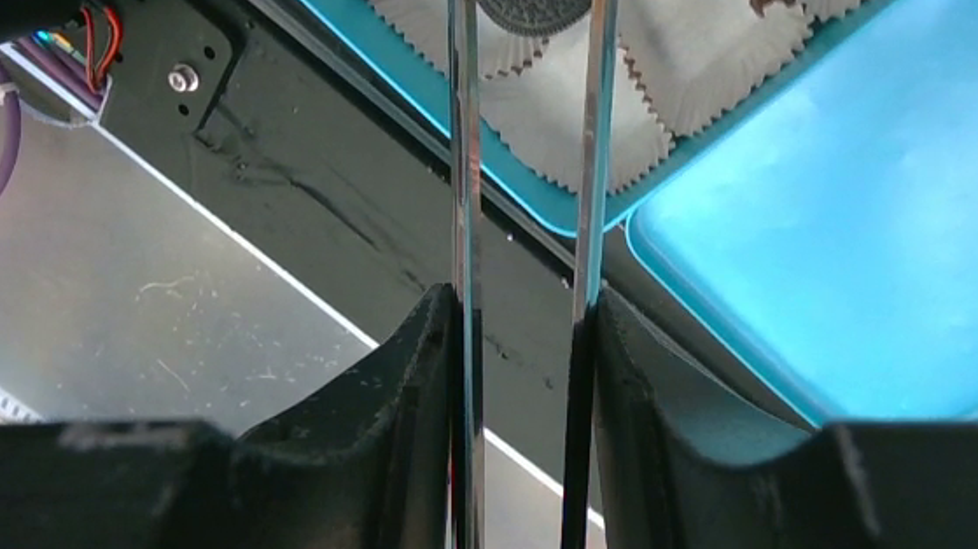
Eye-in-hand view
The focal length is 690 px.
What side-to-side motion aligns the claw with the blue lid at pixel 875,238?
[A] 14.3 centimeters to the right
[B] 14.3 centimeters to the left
[A] 14.3 centimeters to the right

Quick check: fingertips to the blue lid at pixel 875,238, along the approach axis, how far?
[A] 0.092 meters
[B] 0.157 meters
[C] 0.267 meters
[A] 0.092 meters

